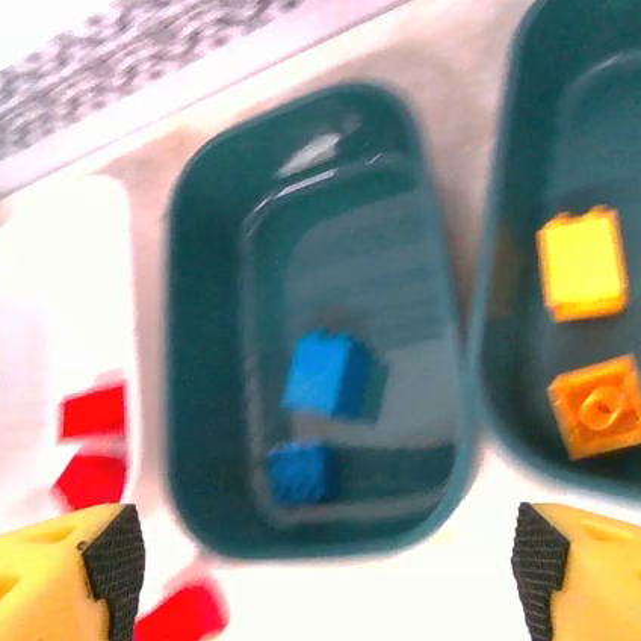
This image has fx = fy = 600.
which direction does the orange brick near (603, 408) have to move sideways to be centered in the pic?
left
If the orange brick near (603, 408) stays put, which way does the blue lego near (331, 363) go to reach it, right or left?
right
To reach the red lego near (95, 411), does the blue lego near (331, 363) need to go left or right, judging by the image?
left
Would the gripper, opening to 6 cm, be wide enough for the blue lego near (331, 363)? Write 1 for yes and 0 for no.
1
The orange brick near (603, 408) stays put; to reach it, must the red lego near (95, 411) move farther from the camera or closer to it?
closer
